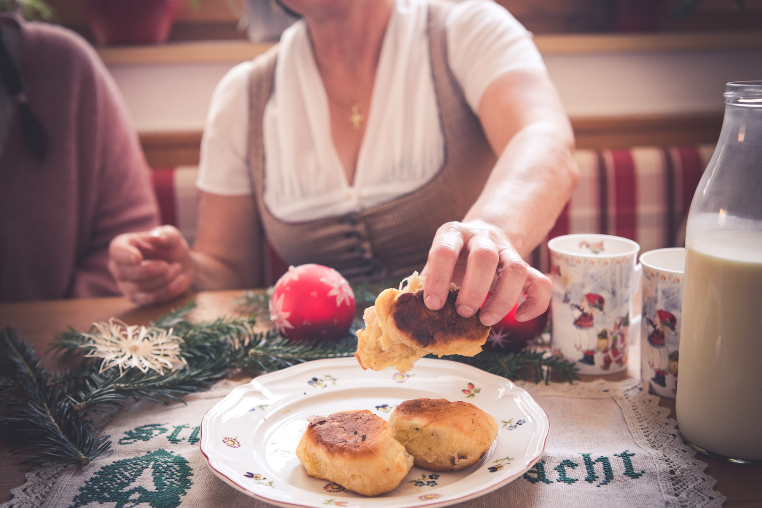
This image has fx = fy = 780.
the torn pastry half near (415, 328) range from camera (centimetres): 49.4
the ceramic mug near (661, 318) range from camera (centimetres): 54.3
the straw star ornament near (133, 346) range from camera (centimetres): 59.9
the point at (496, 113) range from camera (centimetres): 79.2
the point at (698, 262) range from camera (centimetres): 48.4
